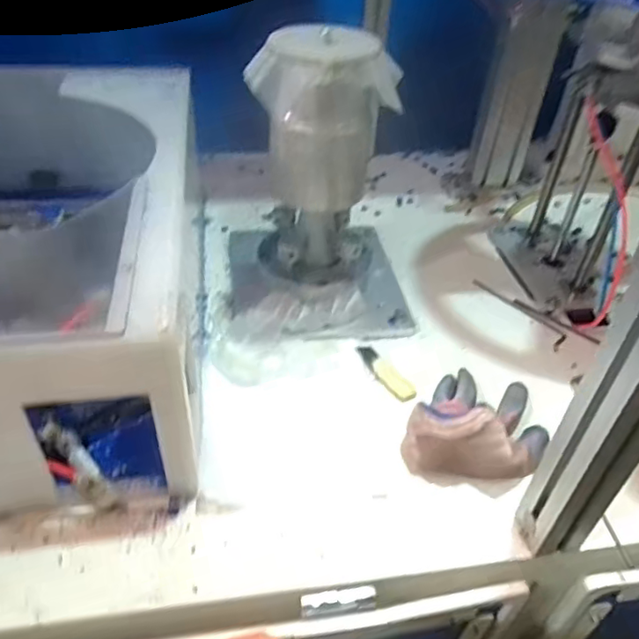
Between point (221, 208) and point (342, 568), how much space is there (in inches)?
22.65

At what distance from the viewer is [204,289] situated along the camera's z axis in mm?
713

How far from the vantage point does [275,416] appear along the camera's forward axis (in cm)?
55.5

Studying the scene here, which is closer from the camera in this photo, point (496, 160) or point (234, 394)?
point (234, 394)

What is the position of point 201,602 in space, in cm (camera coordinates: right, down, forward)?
(-9.0, 21.5, 43.1)

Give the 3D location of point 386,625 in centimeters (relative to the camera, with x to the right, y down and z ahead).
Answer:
(5.2, 23.8, 44.1)

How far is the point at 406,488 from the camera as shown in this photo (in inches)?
19.95

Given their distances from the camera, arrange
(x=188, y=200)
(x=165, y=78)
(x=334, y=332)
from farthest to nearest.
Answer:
(x=188, y=200) > (x=165, y=78) > (x=334, y=332)

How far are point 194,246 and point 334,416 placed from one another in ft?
1.144

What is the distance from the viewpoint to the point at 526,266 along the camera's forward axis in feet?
2.537

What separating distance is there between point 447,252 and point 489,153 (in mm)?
210

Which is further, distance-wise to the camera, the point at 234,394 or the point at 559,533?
the point at 234,394

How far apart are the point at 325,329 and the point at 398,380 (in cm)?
10.1

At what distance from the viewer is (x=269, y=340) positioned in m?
0.619

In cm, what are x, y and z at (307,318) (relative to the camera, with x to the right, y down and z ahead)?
(-1.3, -0.1, 63.5)

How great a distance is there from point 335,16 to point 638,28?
451 millimetres

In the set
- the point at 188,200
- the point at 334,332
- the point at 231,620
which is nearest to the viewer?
the point at 231,620

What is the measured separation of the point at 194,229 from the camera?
81.4 cm

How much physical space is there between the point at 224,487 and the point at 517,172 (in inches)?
27.68

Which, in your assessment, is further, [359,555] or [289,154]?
[289,154]

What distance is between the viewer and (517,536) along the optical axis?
1.574ft

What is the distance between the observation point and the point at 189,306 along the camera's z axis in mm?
686

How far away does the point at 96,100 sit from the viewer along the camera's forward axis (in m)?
0.702
